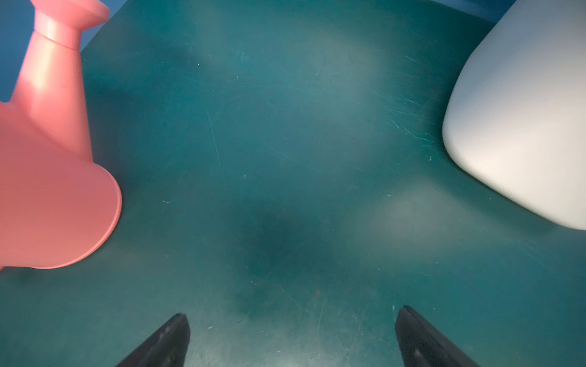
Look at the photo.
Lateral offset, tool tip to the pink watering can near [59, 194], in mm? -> I'd say 155 millimetres left.
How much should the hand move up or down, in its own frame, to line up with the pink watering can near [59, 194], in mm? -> Move the gripper 28 millimetres up.
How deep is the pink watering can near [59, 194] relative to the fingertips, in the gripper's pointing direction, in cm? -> 6.6 centimetres.
